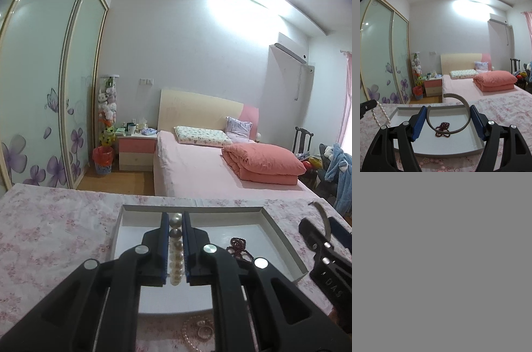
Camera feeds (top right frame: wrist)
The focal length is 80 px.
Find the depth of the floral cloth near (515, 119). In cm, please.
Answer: Roughly 21.8 cm
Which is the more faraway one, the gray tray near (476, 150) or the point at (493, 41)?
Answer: The point at (493, 41)
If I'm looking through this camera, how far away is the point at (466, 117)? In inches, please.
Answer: Roughly 11.5 in
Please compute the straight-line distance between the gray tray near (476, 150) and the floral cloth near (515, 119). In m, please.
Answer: Roughly 0.223 m
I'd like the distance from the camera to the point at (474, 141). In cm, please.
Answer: Roughly 18.7 cm
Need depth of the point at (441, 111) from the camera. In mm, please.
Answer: Roughly 329 mm
